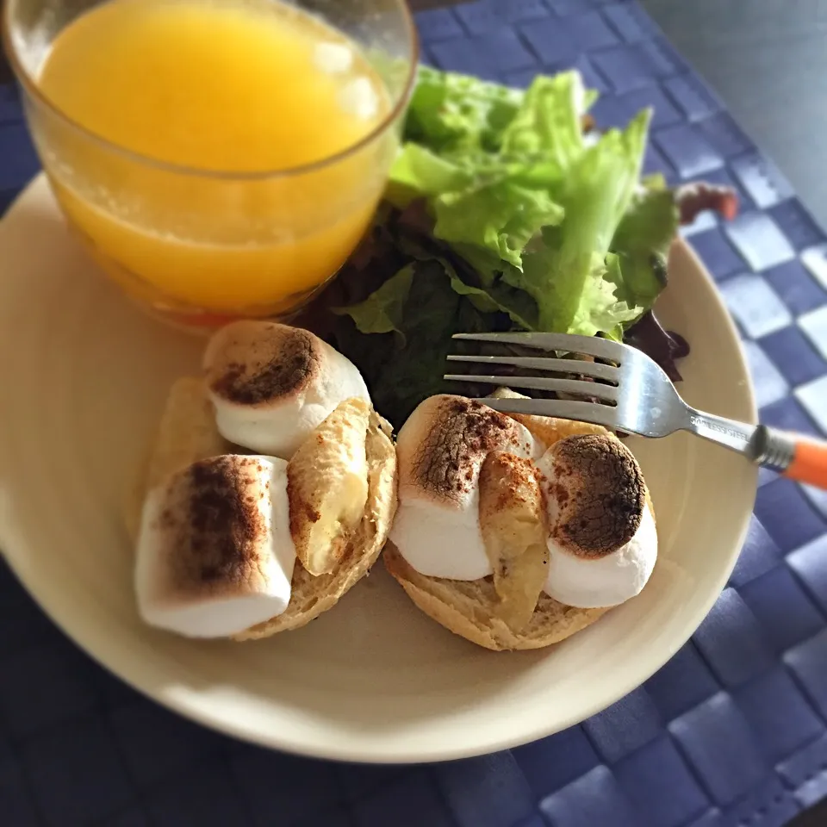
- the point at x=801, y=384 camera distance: 391 millimeters
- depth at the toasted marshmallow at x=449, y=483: 296 millimeters
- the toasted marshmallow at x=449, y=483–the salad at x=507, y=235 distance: 84 millimeters
